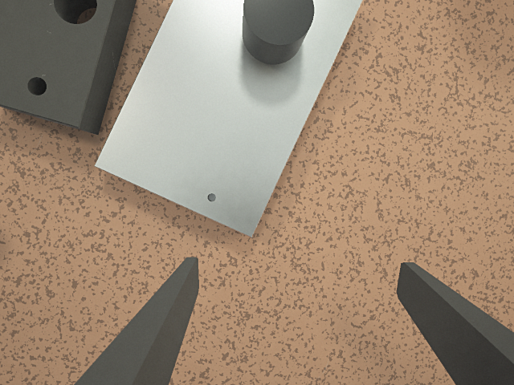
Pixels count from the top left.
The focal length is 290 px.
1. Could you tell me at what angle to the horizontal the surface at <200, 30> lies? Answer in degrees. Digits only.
0
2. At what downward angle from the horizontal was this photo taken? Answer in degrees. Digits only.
85
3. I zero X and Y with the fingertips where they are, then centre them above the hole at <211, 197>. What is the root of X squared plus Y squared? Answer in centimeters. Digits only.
4.2
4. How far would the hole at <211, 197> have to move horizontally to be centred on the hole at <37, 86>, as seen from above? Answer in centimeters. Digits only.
10.2
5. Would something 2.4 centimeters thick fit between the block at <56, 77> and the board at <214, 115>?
Nope.
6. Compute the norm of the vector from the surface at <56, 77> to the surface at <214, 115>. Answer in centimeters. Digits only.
8.0
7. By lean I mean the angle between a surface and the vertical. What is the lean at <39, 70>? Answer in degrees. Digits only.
90
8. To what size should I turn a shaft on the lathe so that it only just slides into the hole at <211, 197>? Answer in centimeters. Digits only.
0.5
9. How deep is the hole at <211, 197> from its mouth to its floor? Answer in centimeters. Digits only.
0.7
